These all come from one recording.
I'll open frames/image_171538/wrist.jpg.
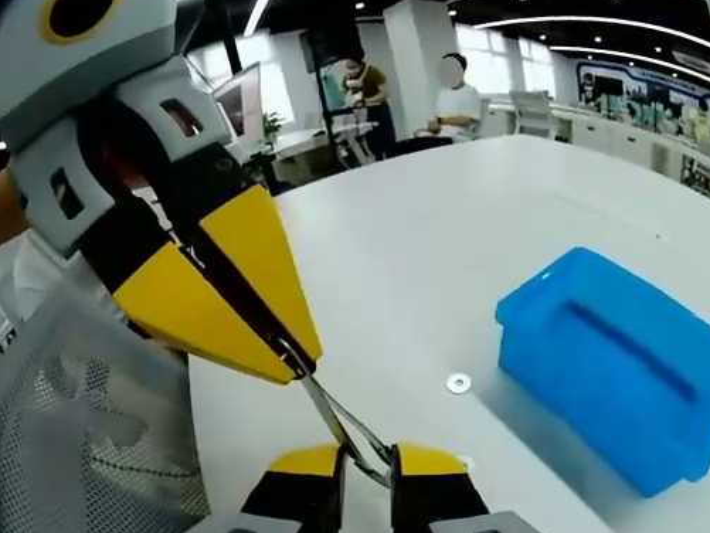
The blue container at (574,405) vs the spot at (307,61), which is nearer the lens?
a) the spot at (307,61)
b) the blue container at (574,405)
b)

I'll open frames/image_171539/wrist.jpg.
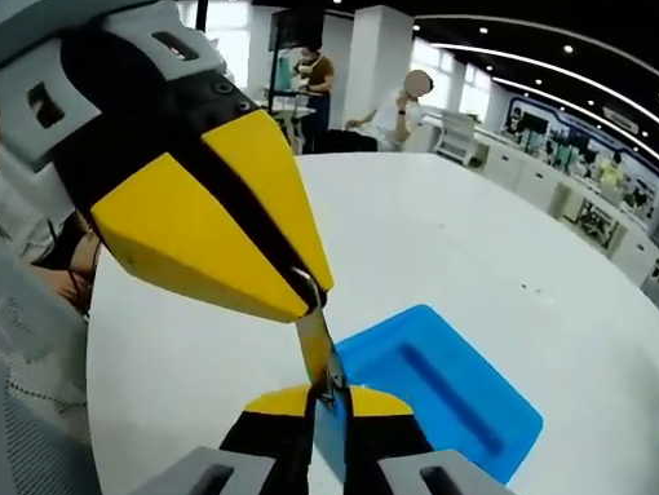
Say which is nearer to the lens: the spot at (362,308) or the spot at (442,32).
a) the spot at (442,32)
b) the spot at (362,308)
b)

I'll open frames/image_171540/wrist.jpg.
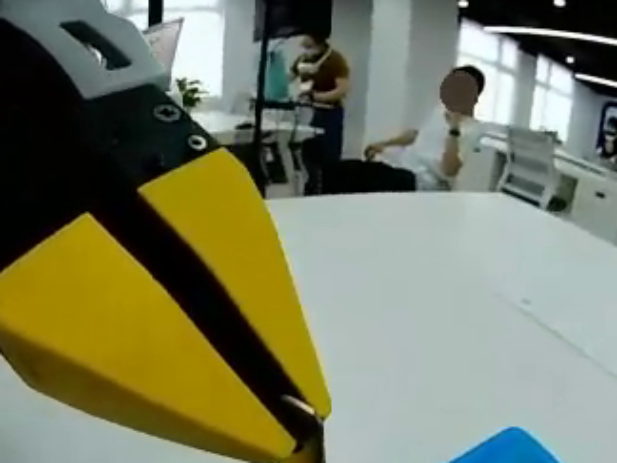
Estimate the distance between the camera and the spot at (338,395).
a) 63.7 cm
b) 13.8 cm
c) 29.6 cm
c)

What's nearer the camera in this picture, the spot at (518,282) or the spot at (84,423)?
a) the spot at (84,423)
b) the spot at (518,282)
a)

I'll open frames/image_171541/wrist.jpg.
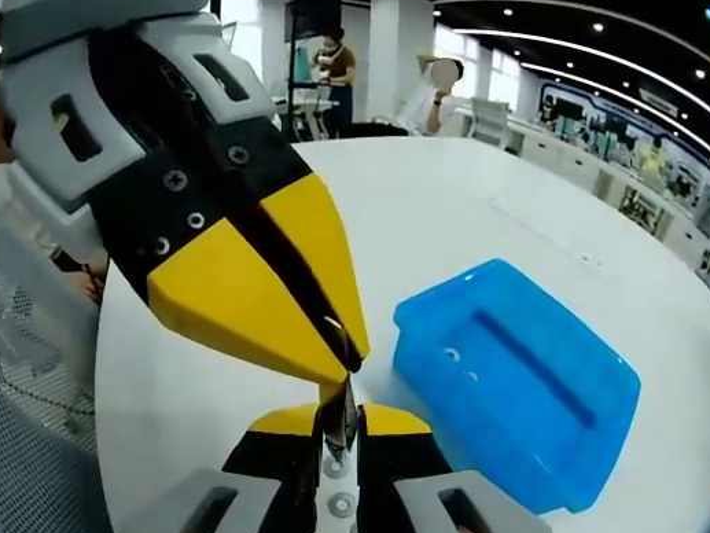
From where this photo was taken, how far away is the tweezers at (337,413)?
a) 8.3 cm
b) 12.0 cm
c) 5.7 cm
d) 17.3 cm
a)

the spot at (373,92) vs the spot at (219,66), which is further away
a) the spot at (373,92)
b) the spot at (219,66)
a)

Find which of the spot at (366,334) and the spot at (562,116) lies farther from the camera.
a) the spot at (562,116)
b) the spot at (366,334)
a)

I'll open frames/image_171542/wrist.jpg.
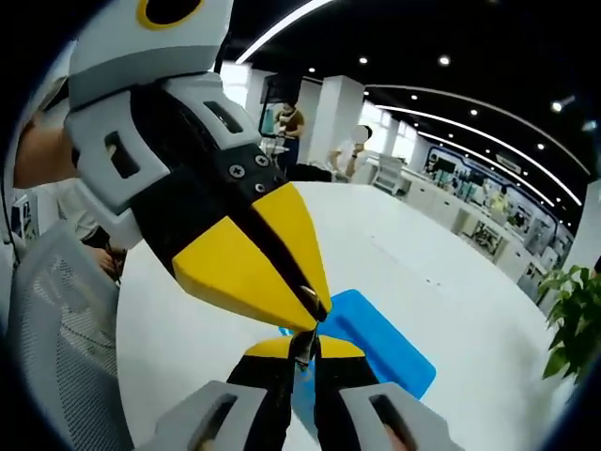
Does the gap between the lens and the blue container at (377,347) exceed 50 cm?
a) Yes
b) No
b)

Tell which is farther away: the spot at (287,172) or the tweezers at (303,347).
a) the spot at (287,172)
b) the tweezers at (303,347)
a)

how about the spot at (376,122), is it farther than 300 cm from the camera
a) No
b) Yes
b)

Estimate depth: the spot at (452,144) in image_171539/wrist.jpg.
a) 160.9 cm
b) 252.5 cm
b)

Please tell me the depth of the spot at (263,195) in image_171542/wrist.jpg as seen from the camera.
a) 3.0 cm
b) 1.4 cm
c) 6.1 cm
c)

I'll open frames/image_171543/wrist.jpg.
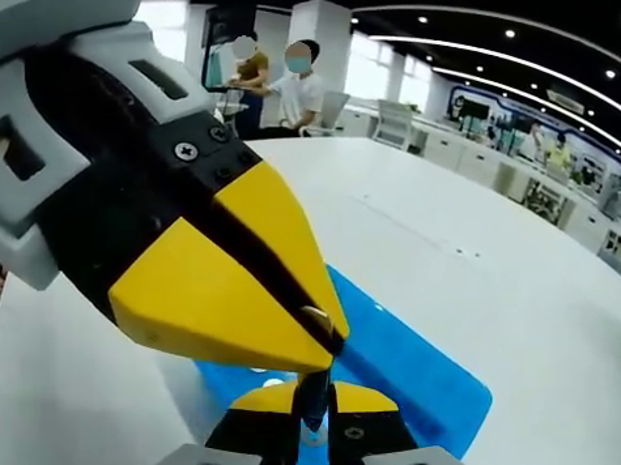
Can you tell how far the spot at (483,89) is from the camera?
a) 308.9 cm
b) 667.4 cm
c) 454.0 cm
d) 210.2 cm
c)

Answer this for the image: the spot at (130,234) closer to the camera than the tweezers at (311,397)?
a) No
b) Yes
b)

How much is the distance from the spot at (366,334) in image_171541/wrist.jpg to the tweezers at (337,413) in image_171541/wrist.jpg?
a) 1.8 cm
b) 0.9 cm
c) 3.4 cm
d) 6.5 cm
c)

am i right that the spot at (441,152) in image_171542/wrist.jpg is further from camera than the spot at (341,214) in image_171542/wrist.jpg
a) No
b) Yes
b)

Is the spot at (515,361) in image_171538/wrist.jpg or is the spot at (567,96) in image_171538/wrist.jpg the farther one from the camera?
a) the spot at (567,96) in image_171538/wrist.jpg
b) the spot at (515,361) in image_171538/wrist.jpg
a)

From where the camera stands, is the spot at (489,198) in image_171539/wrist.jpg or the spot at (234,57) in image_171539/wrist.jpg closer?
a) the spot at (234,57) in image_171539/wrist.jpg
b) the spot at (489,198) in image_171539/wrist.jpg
b)

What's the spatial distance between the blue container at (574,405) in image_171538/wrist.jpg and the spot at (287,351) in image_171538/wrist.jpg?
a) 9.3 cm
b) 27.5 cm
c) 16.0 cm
c)

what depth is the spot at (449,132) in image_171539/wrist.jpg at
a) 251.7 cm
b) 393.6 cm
a)

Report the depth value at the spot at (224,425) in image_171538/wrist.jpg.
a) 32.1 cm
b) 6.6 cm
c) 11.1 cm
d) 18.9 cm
d)

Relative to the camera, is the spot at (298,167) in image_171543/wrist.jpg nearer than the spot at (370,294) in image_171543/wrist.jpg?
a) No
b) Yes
a)

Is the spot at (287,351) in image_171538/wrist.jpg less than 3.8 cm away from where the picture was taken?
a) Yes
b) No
b)

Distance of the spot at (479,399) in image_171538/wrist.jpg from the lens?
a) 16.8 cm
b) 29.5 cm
a)

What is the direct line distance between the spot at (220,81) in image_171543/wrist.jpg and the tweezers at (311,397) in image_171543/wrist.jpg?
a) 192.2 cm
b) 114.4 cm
a)

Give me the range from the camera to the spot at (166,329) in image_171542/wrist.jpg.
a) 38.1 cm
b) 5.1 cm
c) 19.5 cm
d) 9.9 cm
c)

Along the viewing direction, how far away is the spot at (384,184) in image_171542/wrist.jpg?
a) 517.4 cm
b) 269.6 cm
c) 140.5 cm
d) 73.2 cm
b)

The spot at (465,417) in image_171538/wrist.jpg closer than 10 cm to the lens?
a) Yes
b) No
b)

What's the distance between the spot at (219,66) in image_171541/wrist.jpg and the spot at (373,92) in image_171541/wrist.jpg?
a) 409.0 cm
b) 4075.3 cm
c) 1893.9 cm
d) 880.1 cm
a)

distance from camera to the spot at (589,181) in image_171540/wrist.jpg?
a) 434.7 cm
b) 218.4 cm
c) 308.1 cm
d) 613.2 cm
b)

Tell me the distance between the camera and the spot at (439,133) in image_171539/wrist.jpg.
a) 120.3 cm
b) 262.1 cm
b)

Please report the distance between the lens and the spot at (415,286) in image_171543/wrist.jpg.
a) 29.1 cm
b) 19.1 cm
a)

